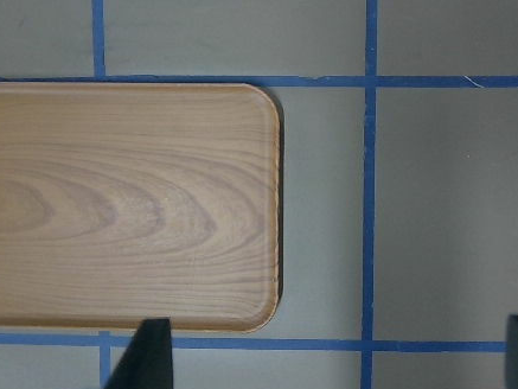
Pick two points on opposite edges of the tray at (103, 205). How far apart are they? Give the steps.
Real size ~ 22.5 cm
Edges: (107, 83), (107, 326)
Size in pixels = 326 - 83 = 243 px
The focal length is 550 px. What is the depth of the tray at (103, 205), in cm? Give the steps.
Depth = focal length * real size / size in pixels = 550 * 22.5 / 243 = 50.9 cm
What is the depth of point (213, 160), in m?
0.498
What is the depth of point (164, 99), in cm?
49.6
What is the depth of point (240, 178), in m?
0.498
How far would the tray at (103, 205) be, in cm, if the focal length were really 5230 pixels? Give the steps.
Depth = focal length * real size / size in pixels = 5230 * 22.5 / 243 = 484.3 cm
